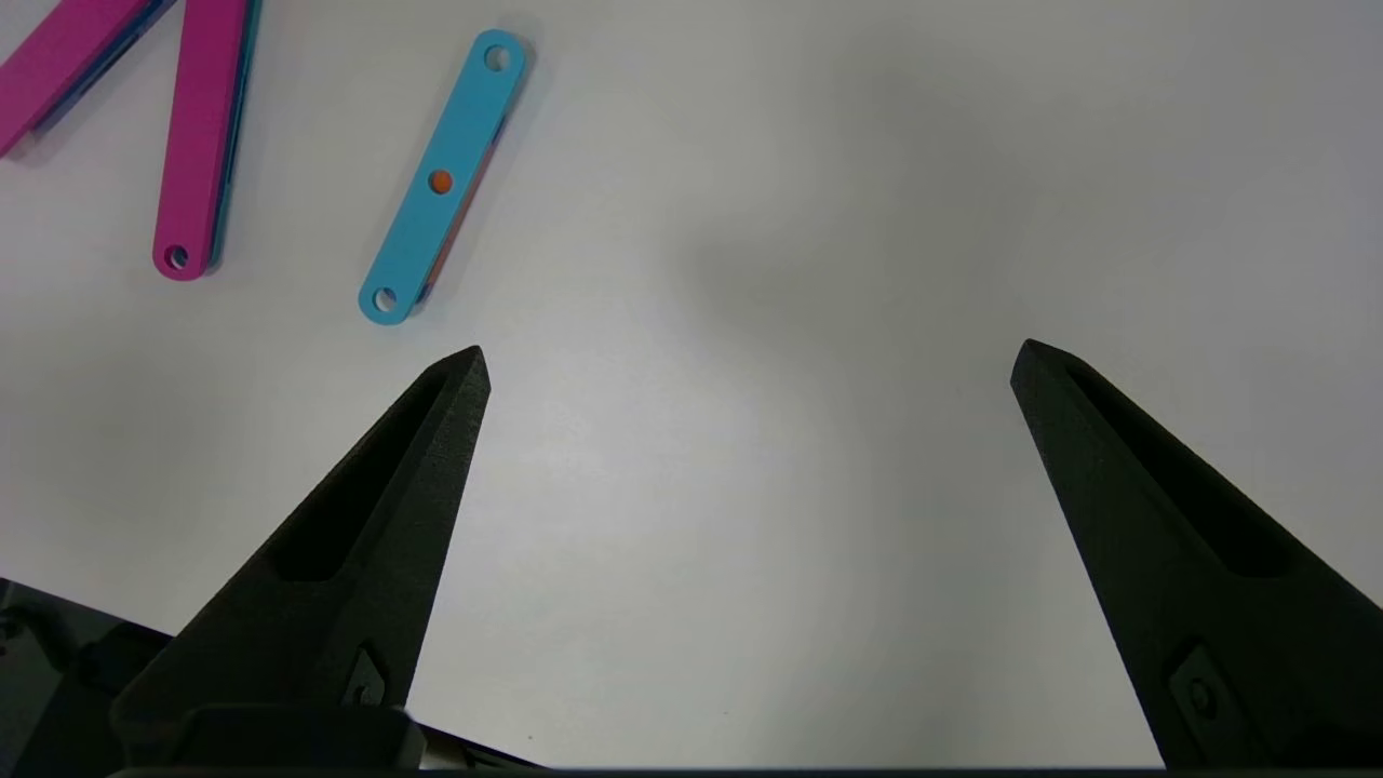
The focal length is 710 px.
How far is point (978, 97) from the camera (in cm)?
27.0
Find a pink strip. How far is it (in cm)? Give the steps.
Location: (185, 212)
Edges: (169, 133), (228, 142)
Size in the image = √((228 - 169)² + (142 - 133)²) = 60 px
True size ≈ 2.3 cm
Depth = focal length × true size / size in the image = 710 × 2.3 / 60 = 27.2 cm
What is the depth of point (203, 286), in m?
0.28
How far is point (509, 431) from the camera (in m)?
0.29
